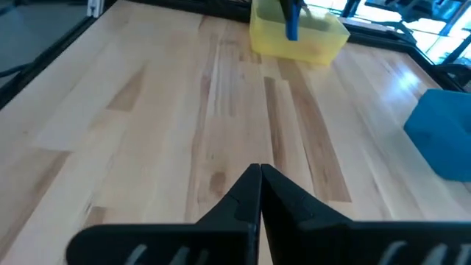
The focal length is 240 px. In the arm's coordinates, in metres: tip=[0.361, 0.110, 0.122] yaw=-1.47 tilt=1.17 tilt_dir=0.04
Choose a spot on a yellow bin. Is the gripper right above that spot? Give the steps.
Yellow bin: at (302, 36)
Going straight down, the gripper lands: below the image
Offset right in the image ~ 0.113 m
Offset up in the image ~ 0.376 m
Image right, in the arm's axes = (cos(yaw), sin(yaw)) = (cos(-1.47), sin(-1.47)) = (0.101, -0.995)
Image up, in the arm's axes = (-sin(yaw), cos(yaw)) = (0.995, 0.101)
Move = offset right * image right + offset up * image up = 0.113 * (0.101, -0.995) + 0.376 * (0.995, 0.101) = (0.386, -0.074) m
New position = tip + move = (0.361, 0.110) + (0.386, -0.074) = (0.747, 0.036) m
Length of the move = sqrt(0.386**2 + (-0.074)**2) = 0.393 m
Lined up (within 0.02 m)? 0.393 >= 0.02, so no
